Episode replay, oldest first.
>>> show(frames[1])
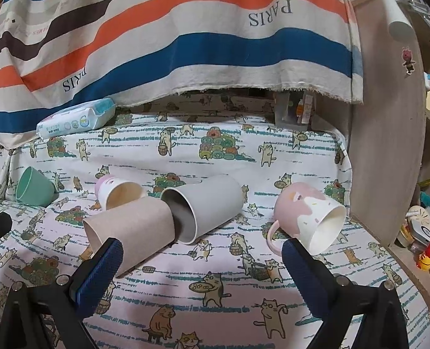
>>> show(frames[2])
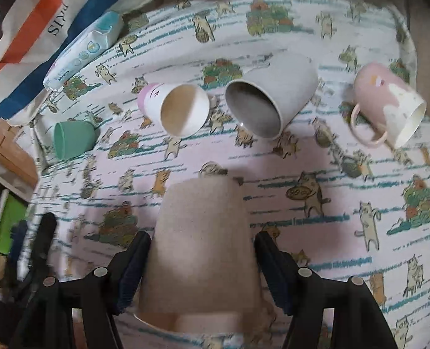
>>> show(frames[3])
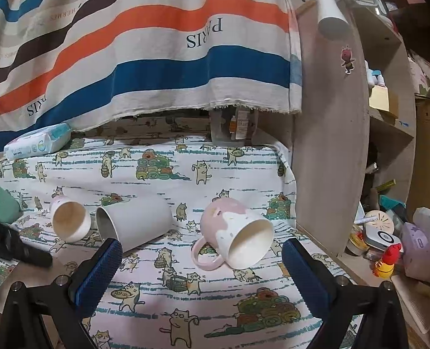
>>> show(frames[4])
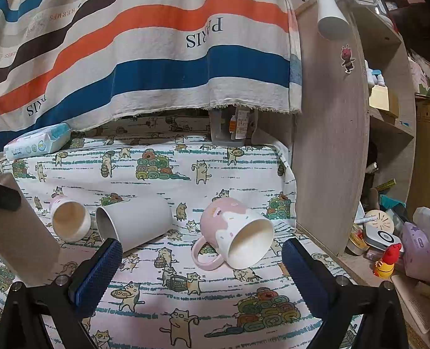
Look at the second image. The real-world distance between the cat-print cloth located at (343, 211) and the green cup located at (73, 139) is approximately 18.8 in.
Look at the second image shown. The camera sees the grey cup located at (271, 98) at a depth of 6.5 in.
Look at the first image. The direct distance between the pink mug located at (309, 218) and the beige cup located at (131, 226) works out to 8.4 in.
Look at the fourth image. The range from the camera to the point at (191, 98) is 15.1 in.
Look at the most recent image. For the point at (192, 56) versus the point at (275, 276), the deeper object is the point at (192, 56).
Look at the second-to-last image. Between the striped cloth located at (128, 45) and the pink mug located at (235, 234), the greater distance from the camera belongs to the striped cloth.
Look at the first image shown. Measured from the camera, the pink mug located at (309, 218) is 8.6 in away.
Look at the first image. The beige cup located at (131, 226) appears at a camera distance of 7.6 in.
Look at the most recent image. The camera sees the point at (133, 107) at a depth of 12.5 in.
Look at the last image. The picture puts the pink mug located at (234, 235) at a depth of 8.8 in.
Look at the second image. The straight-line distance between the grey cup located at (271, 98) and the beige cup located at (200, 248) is 5.7 in.
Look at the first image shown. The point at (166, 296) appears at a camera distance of 6.6 in.
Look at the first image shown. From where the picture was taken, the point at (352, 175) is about 13.9 in away.
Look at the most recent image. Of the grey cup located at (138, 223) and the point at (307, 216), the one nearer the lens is the grey cup located at (138, 223).
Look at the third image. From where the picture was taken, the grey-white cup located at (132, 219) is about 9.9 in away.
